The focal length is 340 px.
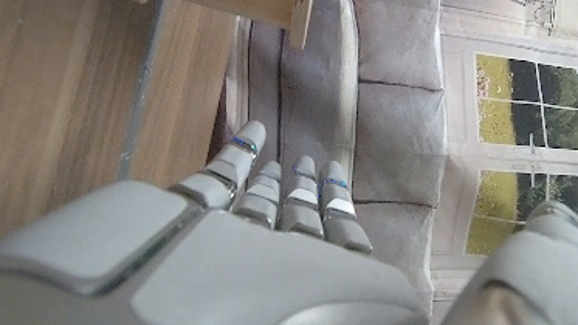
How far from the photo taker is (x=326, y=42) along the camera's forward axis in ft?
1.721

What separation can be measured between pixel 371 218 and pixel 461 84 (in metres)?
0.258

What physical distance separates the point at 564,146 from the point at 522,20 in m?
0.223

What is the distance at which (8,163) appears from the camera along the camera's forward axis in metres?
0.182

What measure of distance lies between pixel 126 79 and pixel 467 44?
1.682 feet

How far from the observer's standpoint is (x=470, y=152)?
1.655 ft

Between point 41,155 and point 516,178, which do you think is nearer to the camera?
point 41,155

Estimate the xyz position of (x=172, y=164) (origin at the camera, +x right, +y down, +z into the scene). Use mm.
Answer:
(-113, 2, 391)

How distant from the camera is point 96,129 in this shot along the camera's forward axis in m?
0.242

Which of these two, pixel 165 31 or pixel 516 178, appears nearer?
pixel 165 31

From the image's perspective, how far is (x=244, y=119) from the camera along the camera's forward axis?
1.810ft

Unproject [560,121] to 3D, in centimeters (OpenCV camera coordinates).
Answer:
(47.4, -6.6, 51.6)

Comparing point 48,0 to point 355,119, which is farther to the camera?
point 355,119

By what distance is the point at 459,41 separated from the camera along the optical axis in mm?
539

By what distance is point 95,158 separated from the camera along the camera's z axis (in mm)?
248

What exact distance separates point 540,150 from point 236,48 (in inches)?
20.43

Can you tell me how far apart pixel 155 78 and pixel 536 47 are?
611mm

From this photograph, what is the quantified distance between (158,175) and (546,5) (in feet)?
2.211

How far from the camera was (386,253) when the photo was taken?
0.559 metres

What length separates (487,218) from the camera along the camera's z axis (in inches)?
20.49

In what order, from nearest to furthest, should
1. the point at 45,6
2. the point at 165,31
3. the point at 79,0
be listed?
1. the point at 45,6
2. the point at 79,0
3. the point at 165,31

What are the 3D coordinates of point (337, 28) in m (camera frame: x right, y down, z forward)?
(0.076, -0.191, 0.523)

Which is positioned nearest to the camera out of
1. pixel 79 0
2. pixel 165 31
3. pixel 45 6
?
pixel 45 6
